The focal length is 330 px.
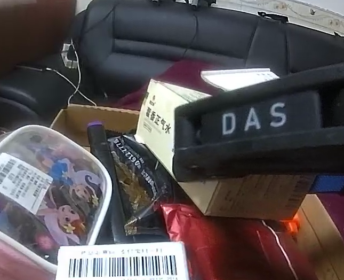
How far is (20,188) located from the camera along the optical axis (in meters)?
0.137

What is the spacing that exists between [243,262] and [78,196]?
9.0cm

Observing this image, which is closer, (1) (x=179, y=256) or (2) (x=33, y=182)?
(1) (x=179, y=256)

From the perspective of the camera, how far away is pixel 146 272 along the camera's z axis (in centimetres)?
10.0

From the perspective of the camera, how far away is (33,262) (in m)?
0.114

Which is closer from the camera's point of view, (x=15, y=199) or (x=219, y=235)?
(x=15, y=199)

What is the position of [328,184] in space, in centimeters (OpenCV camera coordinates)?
(8.8, 2.0, 16.9)

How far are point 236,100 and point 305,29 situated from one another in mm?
1609

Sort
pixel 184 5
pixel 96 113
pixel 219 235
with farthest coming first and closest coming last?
pixel 184 5 > pixel 96 113 > pixel 219 235

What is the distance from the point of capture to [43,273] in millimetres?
117

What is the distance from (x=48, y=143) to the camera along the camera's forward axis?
17.5 centimetres

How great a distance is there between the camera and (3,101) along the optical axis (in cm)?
112.6

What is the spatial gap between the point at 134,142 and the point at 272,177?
97 millimetres

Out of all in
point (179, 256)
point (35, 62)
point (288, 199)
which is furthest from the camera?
point (35, 62)

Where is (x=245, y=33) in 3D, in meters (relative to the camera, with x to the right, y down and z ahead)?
(0.343, -0.501, 1.435)

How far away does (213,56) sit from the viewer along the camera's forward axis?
4.768 feet

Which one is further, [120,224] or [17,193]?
[120,224]

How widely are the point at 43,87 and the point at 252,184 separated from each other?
120.4 centimetres

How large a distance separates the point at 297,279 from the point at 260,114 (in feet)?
0.293

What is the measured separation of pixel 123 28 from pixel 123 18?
5.0cm

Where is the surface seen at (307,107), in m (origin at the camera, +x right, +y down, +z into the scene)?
(0.032, -0.009, 0.073)

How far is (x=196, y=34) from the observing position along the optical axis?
4.738 ft

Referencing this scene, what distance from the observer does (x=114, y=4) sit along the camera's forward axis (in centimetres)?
151.7
